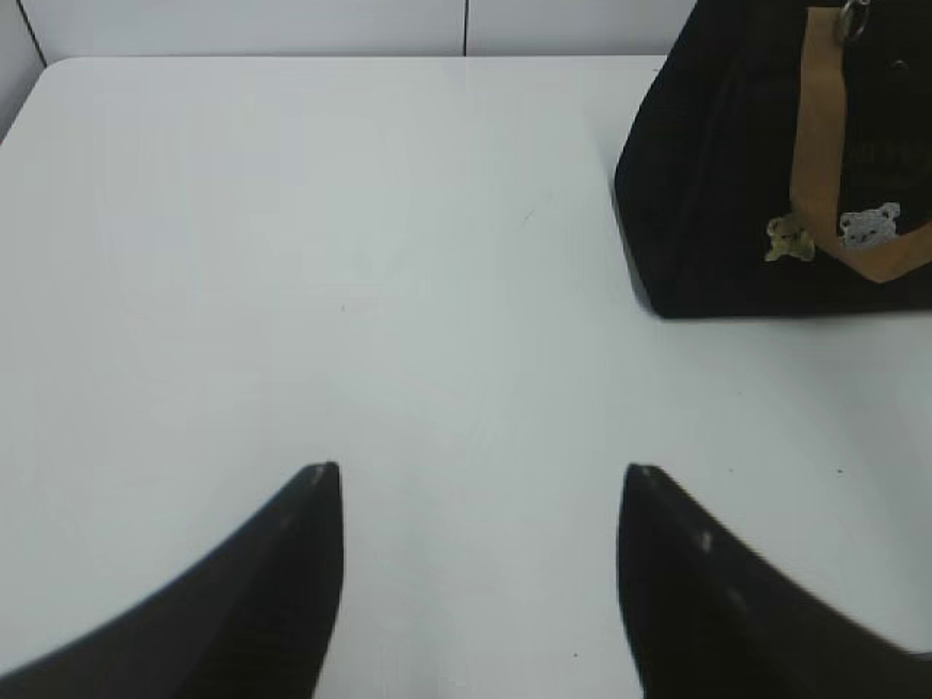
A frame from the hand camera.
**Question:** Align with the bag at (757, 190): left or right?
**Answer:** Right

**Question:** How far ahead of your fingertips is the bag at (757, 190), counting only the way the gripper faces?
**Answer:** 29.5 centimetres

